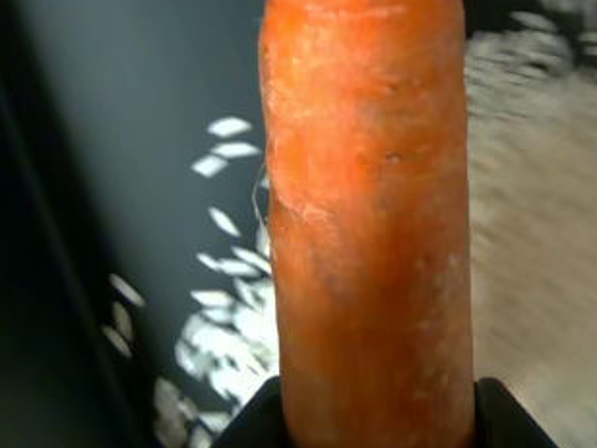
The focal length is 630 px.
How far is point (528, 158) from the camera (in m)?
0.151
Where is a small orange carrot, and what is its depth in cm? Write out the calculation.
Pixel: (367, 130)
Edges: (269, 190), (467, 185)
Span in pixels = sqrt((467 - 269)^2 + (190 - 185)^2) = 198 px
Physical span ≈ 2.4 cm
Distance from the camera = focal length * physical span / span in pixels = 630 * 2.4 / 198 = 7.6 cm
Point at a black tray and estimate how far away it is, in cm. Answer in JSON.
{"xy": [62, 72], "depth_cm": 12.2}
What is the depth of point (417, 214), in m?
0.072
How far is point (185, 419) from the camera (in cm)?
14.1
